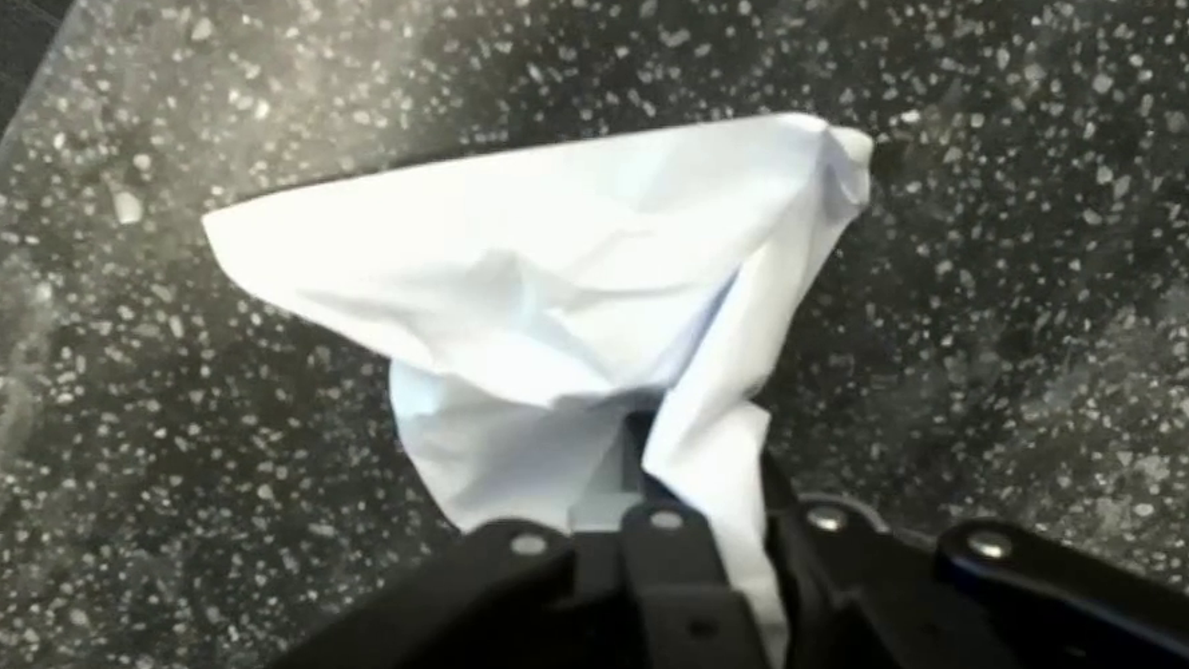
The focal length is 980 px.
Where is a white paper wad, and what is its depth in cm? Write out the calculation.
Location: (534, 281)
Edge pixels: (241, 288), (761, 385)
Size in pixels = sqrt((761 - 241)^2 + (385 - 288)^2) = 529 px
True size ≈ 9.1 cm
Depth = focal length * true size / size in pixels = 980 * 9.1 / 529 = 16.9 cm
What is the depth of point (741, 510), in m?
0.138
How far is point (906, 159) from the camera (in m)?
0.164
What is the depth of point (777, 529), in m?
0.134
